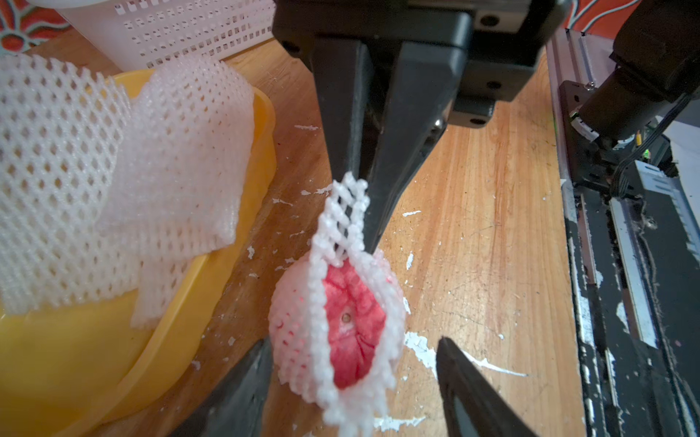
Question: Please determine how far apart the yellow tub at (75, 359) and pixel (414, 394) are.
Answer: 25.3 centimetres

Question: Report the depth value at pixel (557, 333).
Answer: 22.0 centimetres

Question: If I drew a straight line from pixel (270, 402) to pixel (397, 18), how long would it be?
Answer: 24.4 centimetres

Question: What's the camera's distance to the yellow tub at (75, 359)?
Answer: 17.8 centimetres

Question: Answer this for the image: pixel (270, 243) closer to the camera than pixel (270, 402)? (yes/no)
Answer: no

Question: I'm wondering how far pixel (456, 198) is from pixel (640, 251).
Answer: 19.4 centimetres

